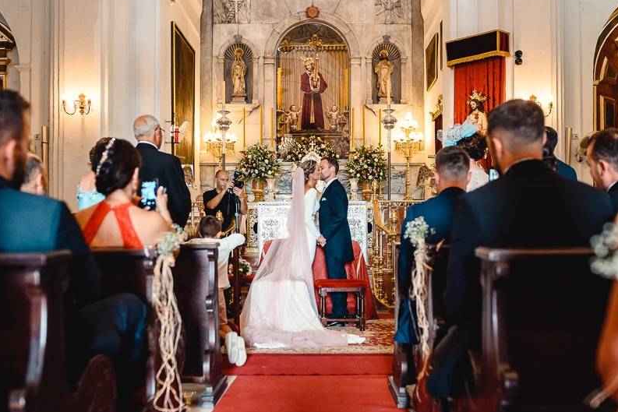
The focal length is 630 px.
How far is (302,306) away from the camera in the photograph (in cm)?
690

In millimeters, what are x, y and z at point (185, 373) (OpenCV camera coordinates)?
(-942, 1275, 4798)

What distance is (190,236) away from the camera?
27.2 feet

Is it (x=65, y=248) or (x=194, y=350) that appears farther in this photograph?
(x=194, y=350)

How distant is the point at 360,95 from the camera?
1551cm

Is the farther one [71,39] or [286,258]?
[71,39]

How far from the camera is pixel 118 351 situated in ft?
9.98

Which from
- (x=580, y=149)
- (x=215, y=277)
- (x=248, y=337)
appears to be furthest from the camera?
(x=580, y=149)

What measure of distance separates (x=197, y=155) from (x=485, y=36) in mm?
7322

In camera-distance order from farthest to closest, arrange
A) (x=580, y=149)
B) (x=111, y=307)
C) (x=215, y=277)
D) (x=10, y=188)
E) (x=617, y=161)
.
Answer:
(x=580, y=149) → (x=215, y=277) → (x=617, y=161) → (x=111, y=307) → (x=10, y=188)

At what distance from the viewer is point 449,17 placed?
11359 millimetres

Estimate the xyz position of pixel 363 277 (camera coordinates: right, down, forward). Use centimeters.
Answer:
(71, 94, 819)

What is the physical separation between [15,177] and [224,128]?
8520mm

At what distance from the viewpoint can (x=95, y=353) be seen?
9.14 ft

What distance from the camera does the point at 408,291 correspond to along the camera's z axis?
4456 millimetres

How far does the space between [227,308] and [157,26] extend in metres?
5.59

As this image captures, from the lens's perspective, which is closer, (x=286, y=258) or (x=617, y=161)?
(x=617, y=161)

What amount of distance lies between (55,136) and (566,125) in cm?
782

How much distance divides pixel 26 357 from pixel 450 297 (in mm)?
1744

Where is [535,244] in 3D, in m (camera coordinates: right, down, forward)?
(0.95, 0.16, 2.62)

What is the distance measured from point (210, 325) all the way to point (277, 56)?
39.7ft

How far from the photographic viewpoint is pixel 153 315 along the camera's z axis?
328 centimetres

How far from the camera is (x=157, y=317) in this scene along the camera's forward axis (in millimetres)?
3321
